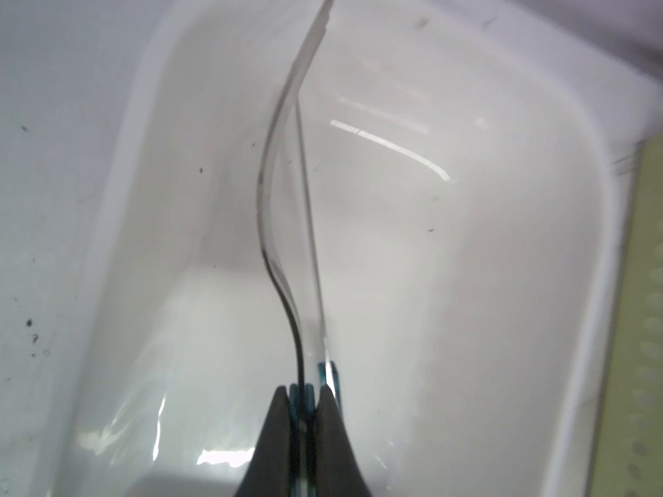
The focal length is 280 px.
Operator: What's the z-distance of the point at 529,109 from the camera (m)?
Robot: 0.189 meters
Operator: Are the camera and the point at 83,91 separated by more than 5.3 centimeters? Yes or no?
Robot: Yes
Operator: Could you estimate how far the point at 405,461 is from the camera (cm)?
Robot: 17.7 centimeters
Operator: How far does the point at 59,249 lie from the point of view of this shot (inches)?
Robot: 4.5 inches
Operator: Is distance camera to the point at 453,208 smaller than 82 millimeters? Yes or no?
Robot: No
